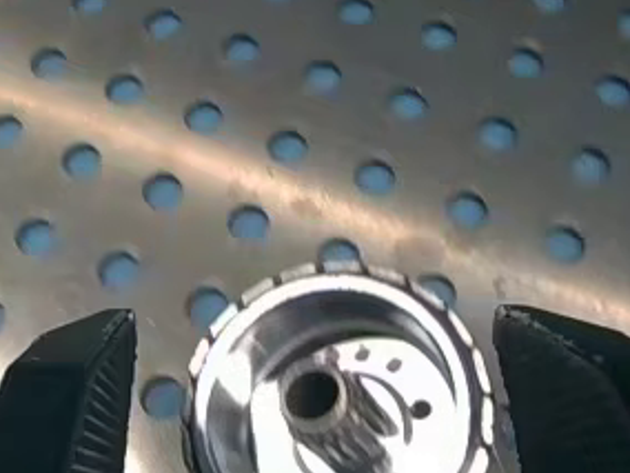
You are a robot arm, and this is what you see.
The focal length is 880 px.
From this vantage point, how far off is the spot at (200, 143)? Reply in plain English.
The spot at (200, 143) appears at a camera distance of 6.3 in.
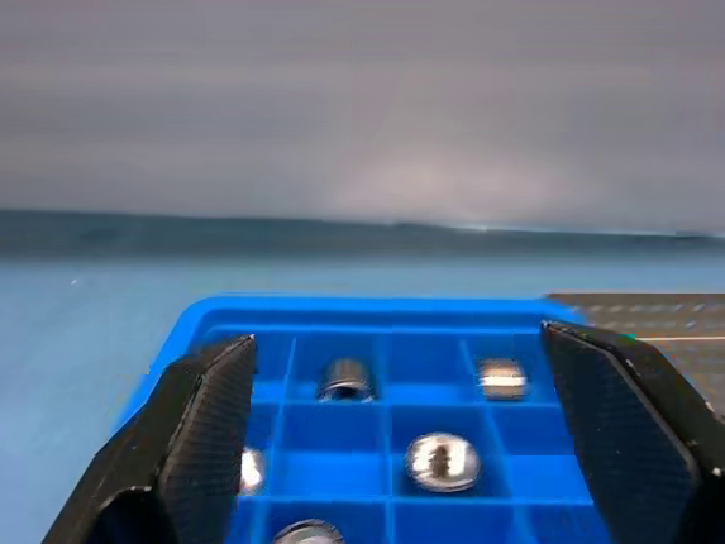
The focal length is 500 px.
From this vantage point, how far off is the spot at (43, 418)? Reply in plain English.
The spot at (43, 418) appears at a camera distance of 12.1 in.
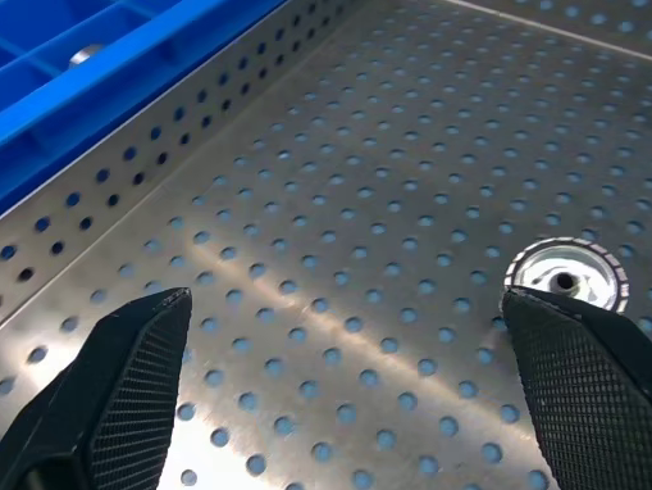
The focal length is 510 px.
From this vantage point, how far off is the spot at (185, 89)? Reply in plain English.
The spot at (185, 89) appears at a camera distance of 9.3 in.
